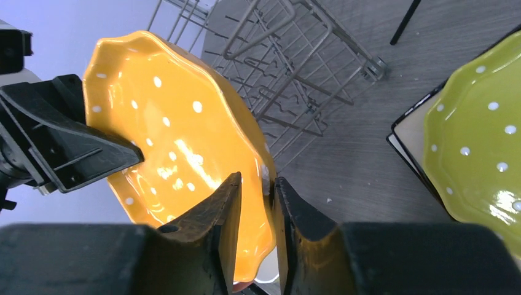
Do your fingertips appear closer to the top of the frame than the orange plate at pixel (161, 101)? No.
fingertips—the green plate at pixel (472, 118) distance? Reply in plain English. 239 mm away.
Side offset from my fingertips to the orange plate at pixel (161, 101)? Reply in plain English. Estimate: 67 mm left.
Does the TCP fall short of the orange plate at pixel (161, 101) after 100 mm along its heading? no
